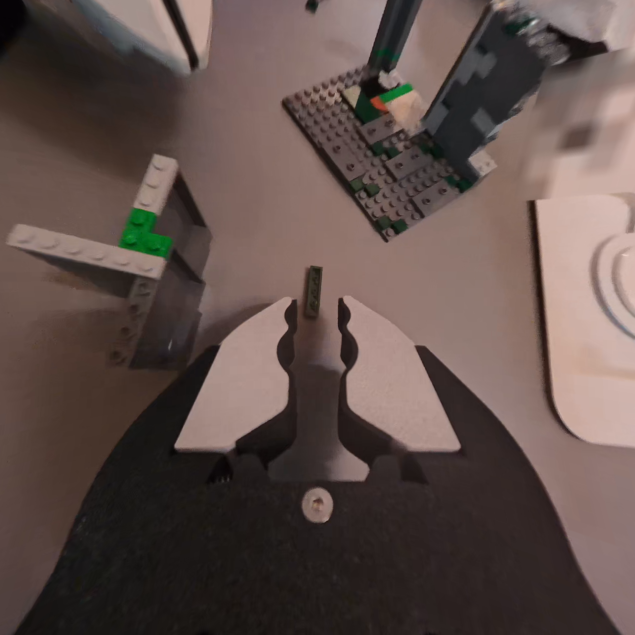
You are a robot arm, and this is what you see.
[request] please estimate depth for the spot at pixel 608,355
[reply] Approximately 18.7 centimetres.
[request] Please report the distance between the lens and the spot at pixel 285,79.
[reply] Approximately 20.0 centimetres.
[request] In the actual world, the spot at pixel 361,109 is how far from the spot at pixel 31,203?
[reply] Approximately 22.1 centimetres.
